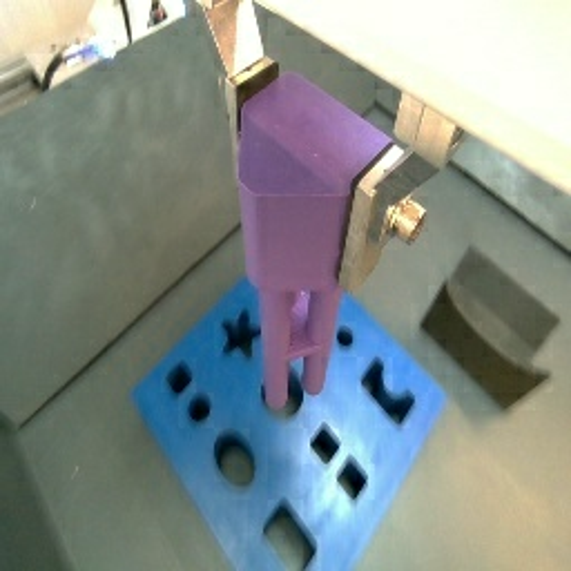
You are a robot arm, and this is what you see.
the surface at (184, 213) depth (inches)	18.0
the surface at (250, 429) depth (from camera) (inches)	13.2
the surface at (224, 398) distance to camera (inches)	13.7
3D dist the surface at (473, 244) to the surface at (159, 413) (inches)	18.0
